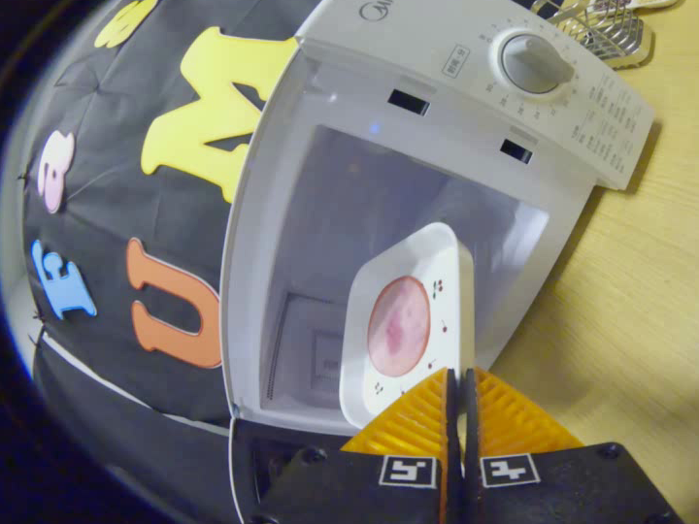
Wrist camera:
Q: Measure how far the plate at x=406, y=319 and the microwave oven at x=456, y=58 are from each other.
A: 0.179 metres
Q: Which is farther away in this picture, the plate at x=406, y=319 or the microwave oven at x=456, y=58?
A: the plate
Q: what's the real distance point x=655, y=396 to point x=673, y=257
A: 0.105 metres
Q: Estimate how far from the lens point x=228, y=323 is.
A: 0.221 metres
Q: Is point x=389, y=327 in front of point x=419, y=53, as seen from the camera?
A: no
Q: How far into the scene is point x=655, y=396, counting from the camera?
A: 0.101 metres
